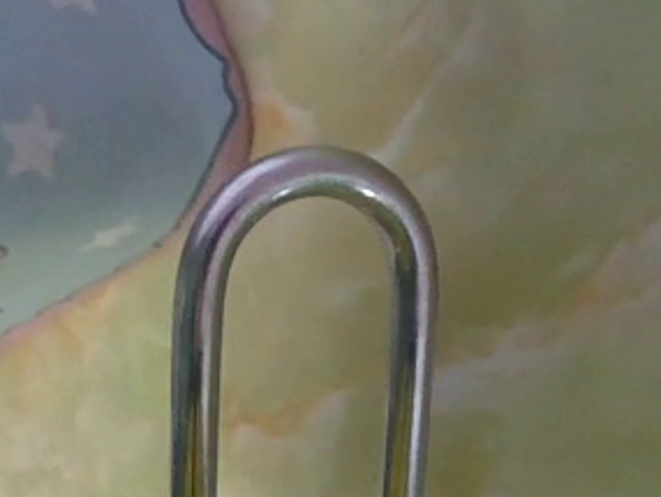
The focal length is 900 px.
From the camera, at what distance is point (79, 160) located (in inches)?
3.41

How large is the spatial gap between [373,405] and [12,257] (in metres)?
0.04

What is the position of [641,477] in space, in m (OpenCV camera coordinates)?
(0.027, 0.020, 0.082)

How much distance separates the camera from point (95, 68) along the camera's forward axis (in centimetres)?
8.8

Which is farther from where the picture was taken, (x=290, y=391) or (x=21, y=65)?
(x=290, y=391)

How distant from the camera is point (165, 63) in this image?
0.312 ft

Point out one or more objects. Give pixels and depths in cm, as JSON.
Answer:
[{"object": "silvery shackle", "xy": [308, 176], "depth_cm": 7.3}]

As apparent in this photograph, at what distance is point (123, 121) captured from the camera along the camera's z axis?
90 mm

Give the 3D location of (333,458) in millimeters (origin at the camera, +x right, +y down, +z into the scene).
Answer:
(0, 24, 104)

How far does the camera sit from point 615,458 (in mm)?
83

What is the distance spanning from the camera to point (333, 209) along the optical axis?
9.8cm

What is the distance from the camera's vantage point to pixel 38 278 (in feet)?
0.33

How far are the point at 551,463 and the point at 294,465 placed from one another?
34 mm

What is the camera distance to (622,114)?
0.256ft

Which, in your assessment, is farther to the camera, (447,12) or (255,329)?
(255,329)
